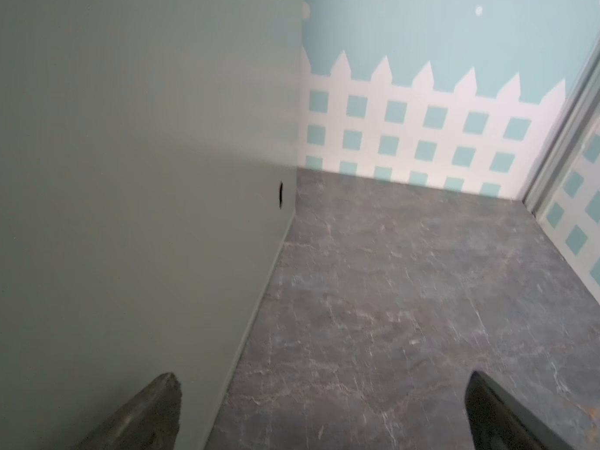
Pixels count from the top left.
**Please tell me the depth of pixel column 381, row 259 as seen from the camera. Give it in mm. Use a full sentence.**
The camera is separated from pixel column 381, row 259 by 312 mm.

**From this vantage point, how far off is pixel column 326, row 37? Give it in mm. Use a full sentence.**
From where the picture was taken, pixel column 326, row 37 is about 410 mm away.

**how far apart pixel column 594, row 358 and pixel column 451, row 350
Give it in mm. Use a full sentence.**
The direct distance between pixel column 594, row 358 and pixel column 451, row 350 works out to 125 mm.

**Depth estimate for pixel column 330, row 5, please. Give it in mm. Use a full sentence.**
The camera sees pixel column 330, row 5 at a depth of 390 mm.

**Check: pixel column 594, row 358 nearer than 100 mm to camera?**
no

**How far is pixel column 381, row 24 from me, looking through this camera? Give it in mm. Use a full sentence.**
The range from the camera to pixel column 381, row 24 is 388 mm.

